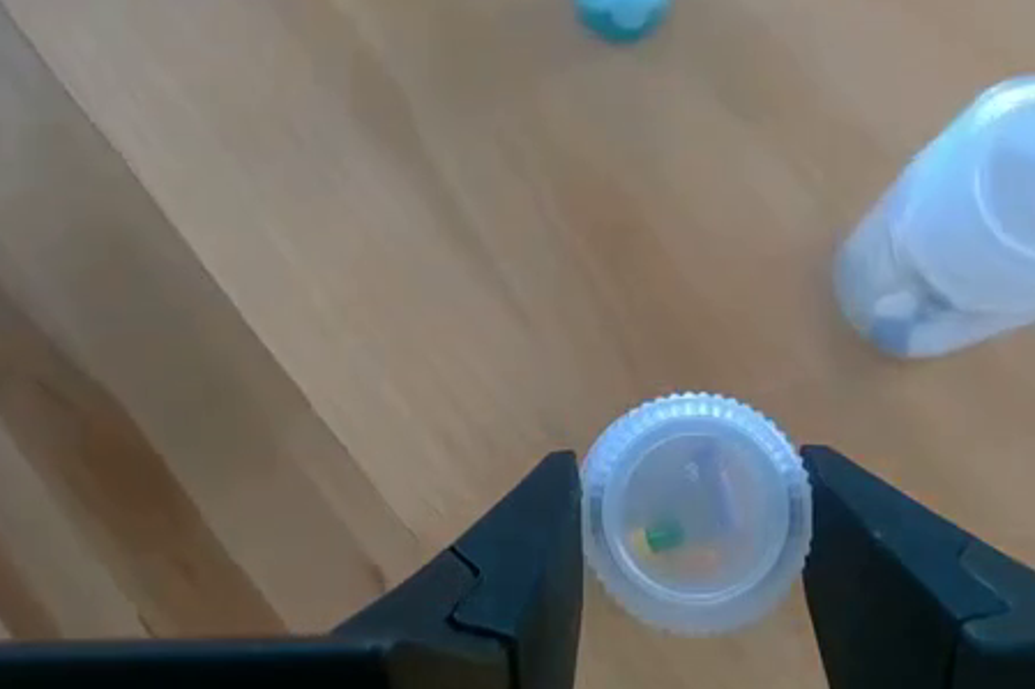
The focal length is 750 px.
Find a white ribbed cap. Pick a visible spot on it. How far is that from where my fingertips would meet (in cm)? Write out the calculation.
Where the fingertips would meet: pixel (694, 481), depth ~ 10.9 cm
White ribbed cap: pixel (692, 512), depth ~ 9.9 cm
Forward = object depth - fingertip depth = 9.9 - 10.9 = -1.0 cm
Right of the fingertips ~ -0.1 cm
Down from the fingertips ~ 0.2 cm
Total distance = sqrt(forward**2 + right**2 + down**2) = sqrt((-1.0)**2 + (-0.1)**2 + 0.2**2) = 1.0 cm
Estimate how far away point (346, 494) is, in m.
0.303
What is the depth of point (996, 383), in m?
0.157
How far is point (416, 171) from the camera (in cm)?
16.8
